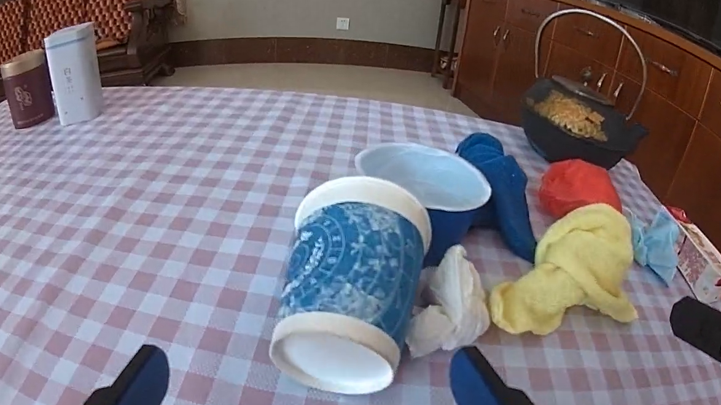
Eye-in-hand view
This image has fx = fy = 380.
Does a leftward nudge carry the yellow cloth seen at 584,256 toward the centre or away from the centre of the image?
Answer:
Toward the centre
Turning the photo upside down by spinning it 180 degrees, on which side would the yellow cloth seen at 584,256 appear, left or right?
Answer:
Left
